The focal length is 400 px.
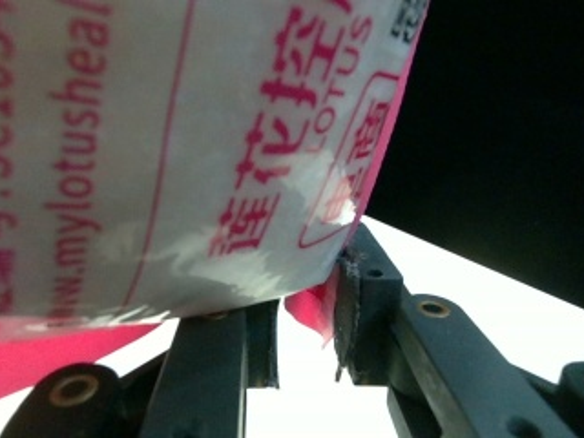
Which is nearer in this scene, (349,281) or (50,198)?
(50,198)

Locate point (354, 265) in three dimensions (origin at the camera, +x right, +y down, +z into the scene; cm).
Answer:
(1.2, 0.9, 8.0)

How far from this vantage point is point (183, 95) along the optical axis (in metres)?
0.042

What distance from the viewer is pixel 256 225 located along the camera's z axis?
6.0cm

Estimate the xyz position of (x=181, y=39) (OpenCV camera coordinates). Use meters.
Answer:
(-0.011, -0.018, 0.039)

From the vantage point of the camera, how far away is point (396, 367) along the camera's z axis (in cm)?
7.7

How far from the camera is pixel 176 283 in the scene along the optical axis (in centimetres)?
5.9

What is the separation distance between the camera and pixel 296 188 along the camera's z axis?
6.1 centimetres

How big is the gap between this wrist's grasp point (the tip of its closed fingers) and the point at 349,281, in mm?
36

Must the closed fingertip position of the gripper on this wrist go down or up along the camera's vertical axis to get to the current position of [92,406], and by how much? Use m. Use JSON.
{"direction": "down", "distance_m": 0.018}

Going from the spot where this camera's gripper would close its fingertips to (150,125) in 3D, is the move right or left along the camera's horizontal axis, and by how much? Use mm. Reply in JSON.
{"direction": "left", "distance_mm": 18}

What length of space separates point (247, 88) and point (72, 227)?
0.026 metres

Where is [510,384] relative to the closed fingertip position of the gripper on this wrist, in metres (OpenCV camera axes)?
(0.027, 0.015, -0.059)

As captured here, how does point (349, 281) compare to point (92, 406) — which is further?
point (349, 281)

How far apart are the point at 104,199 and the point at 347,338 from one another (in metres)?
0.056

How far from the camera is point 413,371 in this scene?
0.219ft

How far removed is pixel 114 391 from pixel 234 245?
1.06 inches

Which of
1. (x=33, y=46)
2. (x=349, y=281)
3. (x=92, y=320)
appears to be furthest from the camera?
(x=349, y=281)

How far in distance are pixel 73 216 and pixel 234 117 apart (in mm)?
22

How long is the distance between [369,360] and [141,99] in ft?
0.218

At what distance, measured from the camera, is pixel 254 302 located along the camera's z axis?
73 millimetres

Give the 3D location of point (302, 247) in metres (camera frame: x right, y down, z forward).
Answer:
(0.002, 0.005, 0.071)

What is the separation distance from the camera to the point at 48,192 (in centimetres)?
4.1

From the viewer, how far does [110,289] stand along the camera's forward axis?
0.175 feet

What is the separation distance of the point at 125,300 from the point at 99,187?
2.0 cm

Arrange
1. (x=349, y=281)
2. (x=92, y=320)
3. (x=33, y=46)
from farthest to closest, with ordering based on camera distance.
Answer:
(x=349, y=281), (x=92, y=320), (x=33, y=46)

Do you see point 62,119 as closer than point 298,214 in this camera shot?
Yes
